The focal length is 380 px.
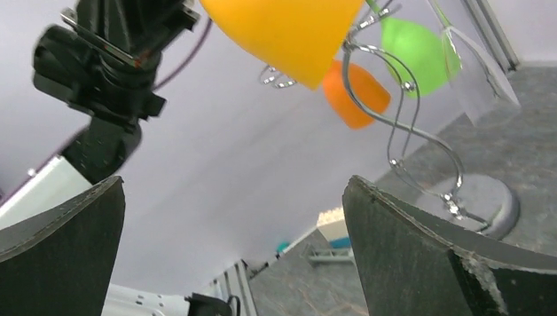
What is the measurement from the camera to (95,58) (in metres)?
0.355

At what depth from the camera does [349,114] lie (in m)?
0.597

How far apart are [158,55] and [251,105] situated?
431 millimetres

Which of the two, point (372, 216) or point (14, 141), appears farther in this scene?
point (14, 141)

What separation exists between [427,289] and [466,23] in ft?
2.930

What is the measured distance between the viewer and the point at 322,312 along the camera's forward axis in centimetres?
59.8

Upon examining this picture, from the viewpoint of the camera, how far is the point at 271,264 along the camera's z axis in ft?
2.561

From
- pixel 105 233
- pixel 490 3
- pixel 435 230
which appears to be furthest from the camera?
pixel 490 3

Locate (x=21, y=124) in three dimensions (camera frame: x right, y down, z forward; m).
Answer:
(-0.496, -0.063, 0.687)

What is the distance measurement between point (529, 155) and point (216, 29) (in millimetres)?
559

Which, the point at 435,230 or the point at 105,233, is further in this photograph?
the point at 105,233

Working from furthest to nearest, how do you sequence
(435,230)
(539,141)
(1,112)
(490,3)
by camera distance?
(490,3) → (1,112) → (539,141) → (435,230)

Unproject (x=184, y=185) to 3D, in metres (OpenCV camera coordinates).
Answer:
(-0.196, 0.056, 0.788)

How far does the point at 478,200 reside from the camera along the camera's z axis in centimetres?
57.0

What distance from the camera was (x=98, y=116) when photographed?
1.292 ft

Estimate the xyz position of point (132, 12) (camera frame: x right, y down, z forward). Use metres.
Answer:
(-0.114, -0.113, 0.283)

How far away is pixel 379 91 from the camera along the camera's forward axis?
1.887 feet

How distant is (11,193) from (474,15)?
2.948 ft

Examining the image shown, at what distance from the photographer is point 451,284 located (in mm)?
80

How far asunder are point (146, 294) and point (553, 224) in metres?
0.515

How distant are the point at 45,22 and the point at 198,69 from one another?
295mm

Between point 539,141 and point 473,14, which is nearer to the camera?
point 539,141

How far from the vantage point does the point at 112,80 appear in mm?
365
